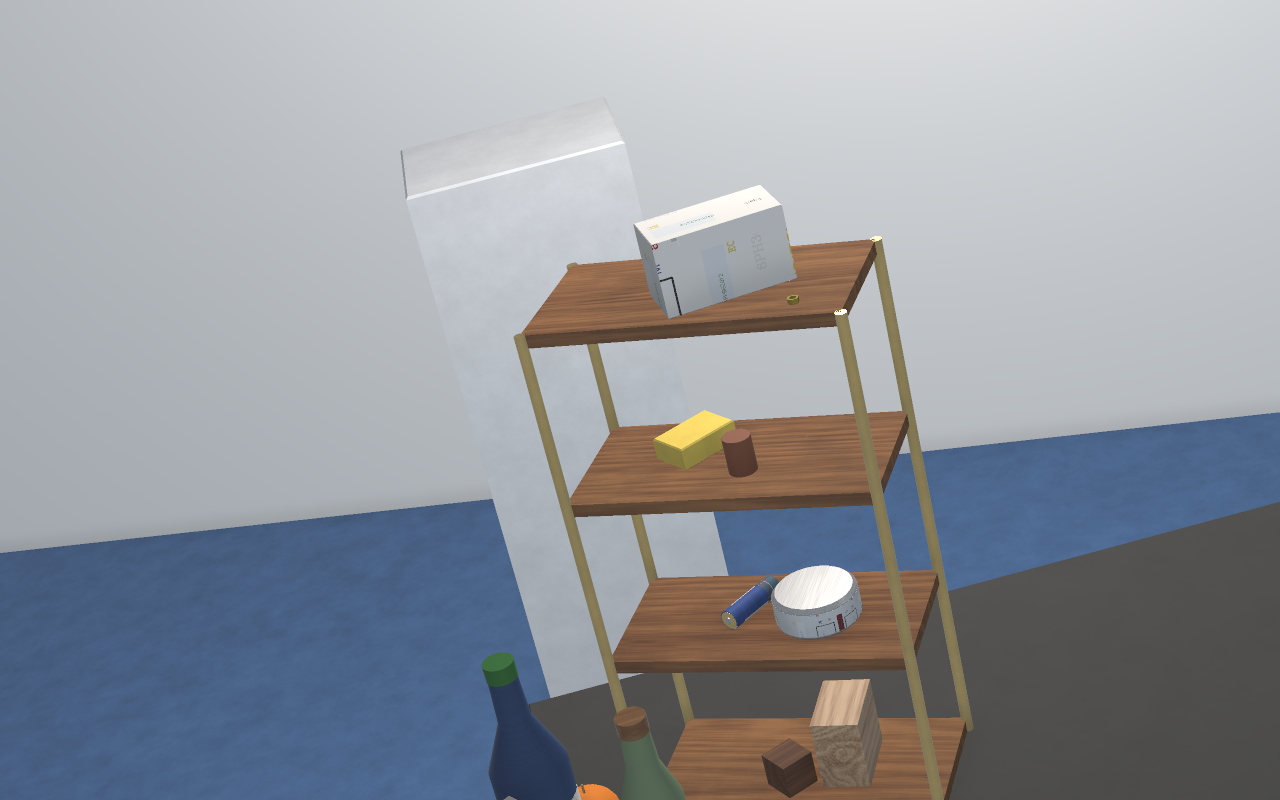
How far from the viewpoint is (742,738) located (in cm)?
224.1

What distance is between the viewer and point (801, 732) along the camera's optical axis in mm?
2227

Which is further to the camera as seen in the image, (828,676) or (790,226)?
(790,226)

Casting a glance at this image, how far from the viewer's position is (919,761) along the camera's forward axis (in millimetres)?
2139

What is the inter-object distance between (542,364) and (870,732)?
1493 millimetres

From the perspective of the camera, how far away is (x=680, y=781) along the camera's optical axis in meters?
2.198

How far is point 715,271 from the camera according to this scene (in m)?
1.890

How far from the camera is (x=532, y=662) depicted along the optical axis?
13.292 feet

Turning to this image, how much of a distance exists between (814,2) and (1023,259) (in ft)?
2.167

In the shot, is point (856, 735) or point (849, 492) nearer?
point (849, 492)

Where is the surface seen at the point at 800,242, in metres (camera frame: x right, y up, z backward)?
(0.321, 0.315, -4.270)

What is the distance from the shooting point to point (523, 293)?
3468 millimetres

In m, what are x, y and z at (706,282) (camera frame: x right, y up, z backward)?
(0.059, 0.104, -1.892)

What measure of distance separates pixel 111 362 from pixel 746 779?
2.858 meters

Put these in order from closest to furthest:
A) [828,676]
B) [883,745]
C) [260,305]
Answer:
[883,745] < [828,676] < [260,305]

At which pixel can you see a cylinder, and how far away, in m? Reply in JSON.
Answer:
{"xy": [739, 453], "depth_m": 1.976}

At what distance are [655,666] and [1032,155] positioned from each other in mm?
2273

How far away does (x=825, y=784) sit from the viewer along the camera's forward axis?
7.003 feet
